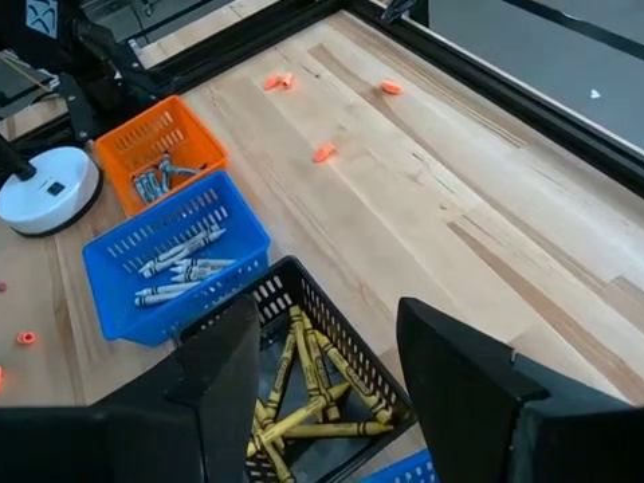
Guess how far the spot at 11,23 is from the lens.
The depth is 0.427 metres.
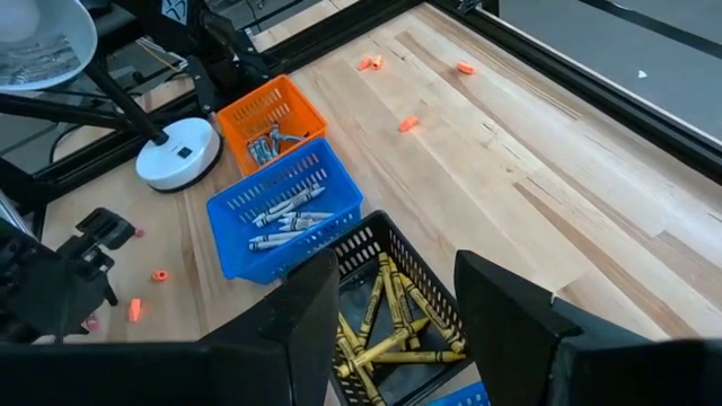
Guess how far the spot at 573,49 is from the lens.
The depth is 1.715 metres.
